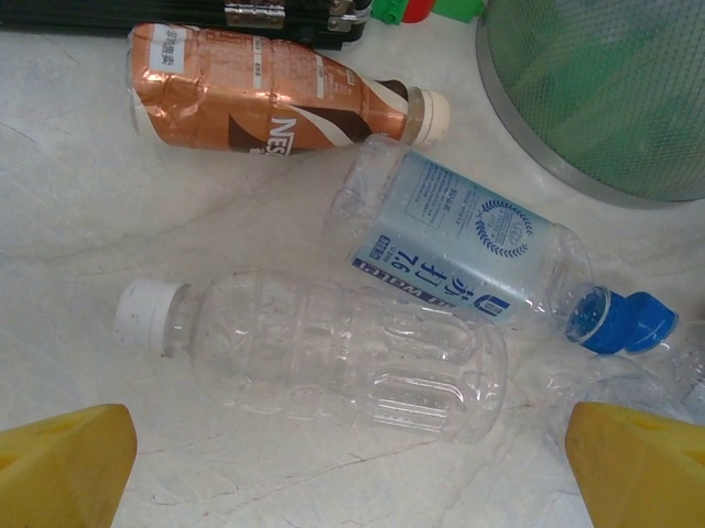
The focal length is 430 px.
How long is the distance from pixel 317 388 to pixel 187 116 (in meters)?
0.13

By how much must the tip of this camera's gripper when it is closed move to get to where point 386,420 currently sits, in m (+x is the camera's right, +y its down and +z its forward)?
(0.015, 0.028, 0.083)

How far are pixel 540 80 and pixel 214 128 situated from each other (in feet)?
0.62

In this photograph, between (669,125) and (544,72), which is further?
(544,72)

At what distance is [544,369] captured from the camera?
24.3 cm

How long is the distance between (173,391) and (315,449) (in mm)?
75

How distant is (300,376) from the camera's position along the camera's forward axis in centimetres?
17.3

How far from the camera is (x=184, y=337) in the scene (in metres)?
0.18

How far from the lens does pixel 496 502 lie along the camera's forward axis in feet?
0.72

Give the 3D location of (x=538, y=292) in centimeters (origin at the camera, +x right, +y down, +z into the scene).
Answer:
(8.7, 1.2, 19.6)

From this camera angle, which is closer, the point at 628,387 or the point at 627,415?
the point at 627,415

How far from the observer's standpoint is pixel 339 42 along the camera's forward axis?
0.850 feet

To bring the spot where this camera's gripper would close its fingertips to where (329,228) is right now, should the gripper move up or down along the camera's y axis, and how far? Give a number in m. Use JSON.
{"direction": "up", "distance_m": 0.053}

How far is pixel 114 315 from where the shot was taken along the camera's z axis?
21.2 cm

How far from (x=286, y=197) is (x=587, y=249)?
0.620 ft

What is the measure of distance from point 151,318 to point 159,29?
0.13 metres

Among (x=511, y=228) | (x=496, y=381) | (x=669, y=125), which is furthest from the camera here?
(x=669, y=125)

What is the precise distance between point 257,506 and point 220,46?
212 mm

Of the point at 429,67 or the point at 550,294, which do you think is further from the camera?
the point at 429,67

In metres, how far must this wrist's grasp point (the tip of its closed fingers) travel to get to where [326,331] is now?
0.08

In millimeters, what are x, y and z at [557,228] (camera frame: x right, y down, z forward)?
(101, -18, 206)

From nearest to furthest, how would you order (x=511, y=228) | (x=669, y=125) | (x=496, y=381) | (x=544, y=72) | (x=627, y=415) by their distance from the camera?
1. (x=627, y=415)
2. (x=496, y=381)
3. (x=511, y=228)
4. (x=669, y=125)
5. (x=544, y=72)

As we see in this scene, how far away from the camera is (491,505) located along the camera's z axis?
0.22m

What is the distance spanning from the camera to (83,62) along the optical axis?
0.805 ft

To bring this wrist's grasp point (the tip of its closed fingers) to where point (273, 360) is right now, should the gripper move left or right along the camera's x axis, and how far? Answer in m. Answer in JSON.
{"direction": "left", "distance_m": 0.029}

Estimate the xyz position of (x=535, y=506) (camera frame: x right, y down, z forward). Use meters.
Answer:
(0.098, 0.125, 0.222)

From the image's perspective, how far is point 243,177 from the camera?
0.798ft
